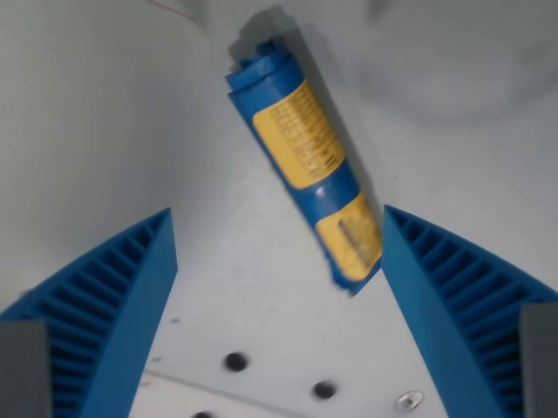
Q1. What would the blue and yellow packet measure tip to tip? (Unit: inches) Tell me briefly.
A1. A ruler laid along the blue and yellow packet would read about 5.6 inches.

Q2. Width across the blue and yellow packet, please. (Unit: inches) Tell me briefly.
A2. The span of the blue and yellow packet from edge to edge is 1.4 inches.

